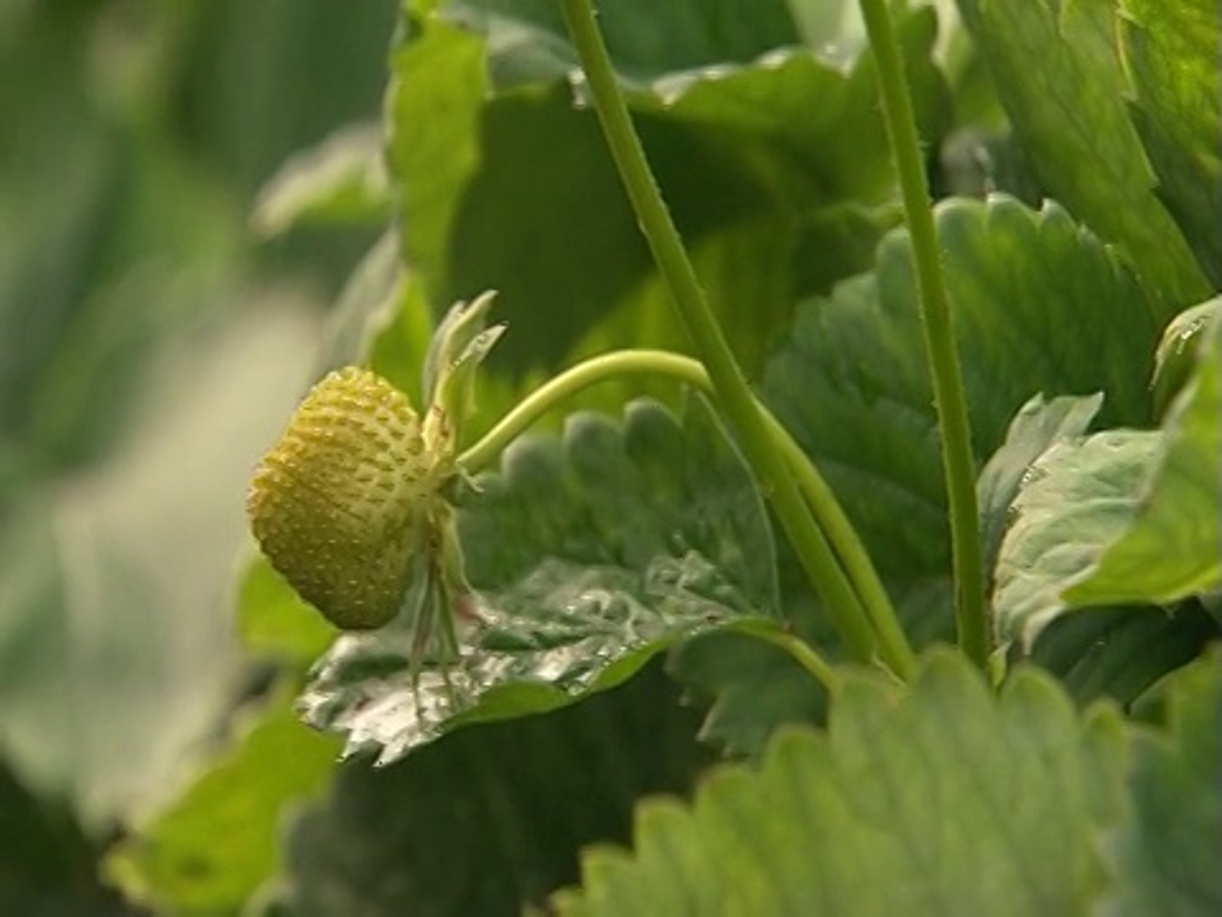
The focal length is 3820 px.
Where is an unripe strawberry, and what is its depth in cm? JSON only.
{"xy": [350, 497], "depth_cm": 35.7}
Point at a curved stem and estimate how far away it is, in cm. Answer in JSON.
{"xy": [785, 441], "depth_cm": 35.7}
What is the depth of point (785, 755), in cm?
30.4
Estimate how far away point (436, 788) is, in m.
0.434
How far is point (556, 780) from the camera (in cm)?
42.5
